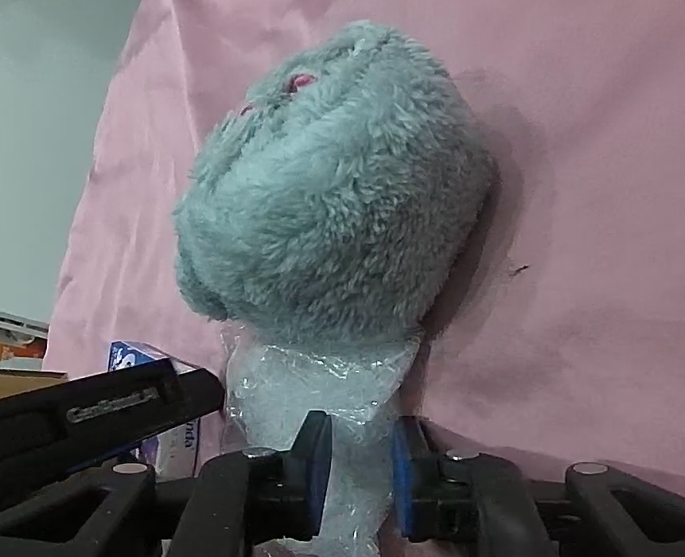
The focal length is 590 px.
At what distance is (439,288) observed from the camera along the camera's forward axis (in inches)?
5.33

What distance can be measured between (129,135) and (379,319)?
310 mm

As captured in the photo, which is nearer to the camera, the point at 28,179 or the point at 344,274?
the point at 344,274

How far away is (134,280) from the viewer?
0.322 m

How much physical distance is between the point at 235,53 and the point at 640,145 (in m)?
0.220

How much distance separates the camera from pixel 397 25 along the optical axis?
0.639ft

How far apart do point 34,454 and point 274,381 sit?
6.3 cm

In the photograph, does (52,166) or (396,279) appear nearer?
(396,279)

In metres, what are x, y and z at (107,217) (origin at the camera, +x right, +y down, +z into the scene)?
(-0.160, -0.041, 0.380)

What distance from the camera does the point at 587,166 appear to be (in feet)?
0.418

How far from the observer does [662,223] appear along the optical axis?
110 millimetres

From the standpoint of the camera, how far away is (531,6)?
0.152 metres

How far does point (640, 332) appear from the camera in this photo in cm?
10.8

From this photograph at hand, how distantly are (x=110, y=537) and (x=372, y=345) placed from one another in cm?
8.2

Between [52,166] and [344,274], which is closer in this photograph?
[344,274]

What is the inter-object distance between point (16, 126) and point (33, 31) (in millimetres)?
243

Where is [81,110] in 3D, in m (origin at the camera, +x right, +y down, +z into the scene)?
(-0.642, -0.412, 1.318)

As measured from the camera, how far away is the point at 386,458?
0.435 ft

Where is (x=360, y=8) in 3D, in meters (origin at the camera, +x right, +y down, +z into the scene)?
(0.006, -0.105, 0.214)

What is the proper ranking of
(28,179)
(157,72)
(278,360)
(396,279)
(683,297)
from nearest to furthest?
(683,297) < (396,279) < (278,360) < (157,72) < (28,179)

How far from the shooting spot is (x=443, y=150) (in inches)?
4.78

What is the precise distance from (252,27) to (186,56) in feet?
0.200

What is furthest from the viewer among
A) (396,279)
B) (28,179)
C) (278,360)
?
(28,179)
